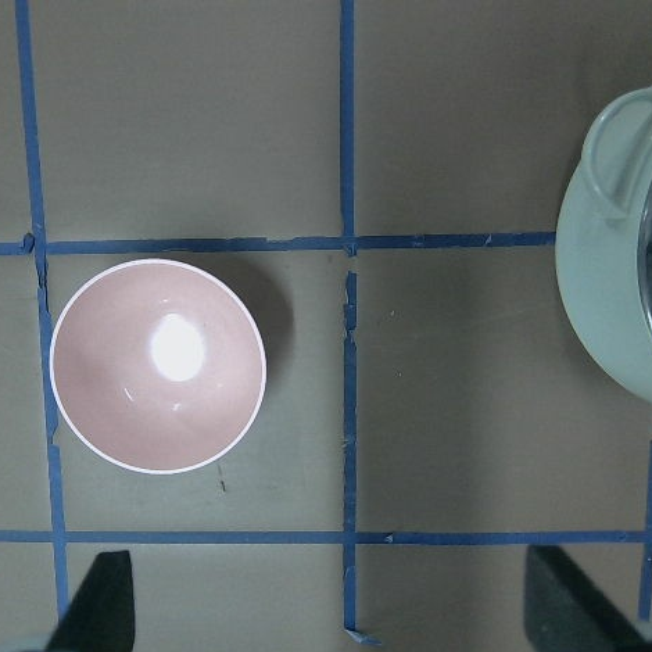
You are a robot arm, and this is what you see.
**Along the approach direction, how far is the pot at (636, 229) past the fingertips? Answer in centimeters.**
Around 20.4 centimeters to go.

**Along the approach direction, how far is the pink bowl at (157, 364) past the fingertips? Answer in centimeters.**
Around 34.0 centimeters to go.

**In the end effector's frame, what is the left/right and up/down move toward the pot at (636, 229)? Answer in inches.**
In the tool frame, pointing the fingers straight at the pot at (636, 229) calls for a shift of 7.4 inches to the right and 3.7 inches up.

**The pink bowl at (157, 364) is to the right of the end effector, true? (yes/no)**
No

